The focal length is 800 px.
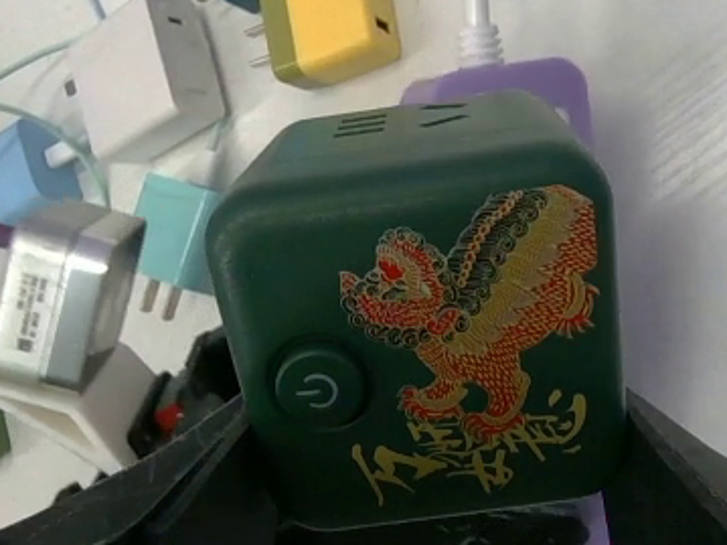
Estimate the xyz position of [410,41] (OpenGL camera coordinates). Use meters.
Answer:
(0.019, 0.089, -0.310)

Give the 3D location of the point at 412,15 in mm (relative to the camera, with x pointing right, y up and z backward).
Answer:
(19, 98, -310)

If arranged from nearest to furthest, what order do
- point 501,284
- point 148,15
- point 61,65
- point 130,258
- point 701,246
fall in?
point 501,284
point 130,258
point 701,246
point 148,15
point 61,65

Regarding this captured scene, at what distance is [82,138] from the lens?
1.290 ft

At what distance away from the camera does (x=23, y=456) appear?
432mm

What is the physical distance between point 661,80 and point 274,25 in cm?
14.5

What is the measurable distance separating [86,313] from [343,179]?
11.7 cm

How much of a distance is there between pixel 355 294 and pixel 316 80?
0.220m

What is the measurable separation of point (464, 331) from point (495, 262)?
11 mm

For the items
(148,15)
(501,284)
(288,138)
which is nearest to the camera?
(501,284)

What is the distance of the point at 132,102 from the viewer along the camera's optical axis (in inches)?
13.47

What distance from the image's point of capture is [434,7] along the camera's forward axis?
305 millimetres

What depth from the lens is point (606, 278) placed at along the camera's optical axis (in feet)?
0.348

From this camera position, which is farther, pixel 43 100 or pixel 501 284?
pixel 43 100

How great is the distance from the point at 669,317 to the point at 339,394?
0.603 ft

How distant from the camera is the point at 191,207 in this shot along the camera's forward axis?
0.332 meters

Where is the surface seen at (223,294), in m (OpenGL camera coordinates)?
(-0.019, -0.003, -0.112)

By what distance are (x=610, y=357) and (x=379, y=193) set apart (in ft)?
0.131

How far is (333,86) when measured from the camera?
0.329 meters

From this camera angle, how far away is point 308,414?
0.114 metres

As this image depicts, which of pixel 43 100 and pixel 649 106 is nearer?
pixel 649 106

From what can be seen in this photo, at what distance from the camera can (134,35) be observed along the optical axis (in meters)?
0.340

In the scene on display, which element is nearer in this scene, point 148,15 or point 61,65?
point 148,15
